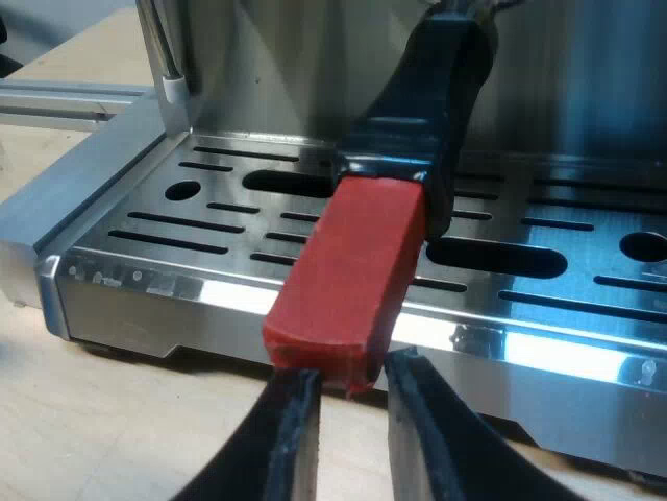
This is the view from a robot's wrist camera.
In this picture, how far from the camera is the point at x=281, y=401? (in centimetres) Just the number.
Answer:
9.6
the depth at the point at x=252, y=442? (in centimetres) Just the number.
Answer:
8.5
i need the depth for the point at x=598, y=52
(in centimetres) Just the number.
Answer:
27.2
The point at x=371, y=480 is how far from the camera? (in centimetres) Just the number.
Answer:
25.9
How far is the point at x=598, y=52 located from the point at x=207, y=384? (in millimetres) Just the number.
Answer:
230
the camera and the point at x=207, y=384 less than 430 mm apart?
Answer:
Yes.
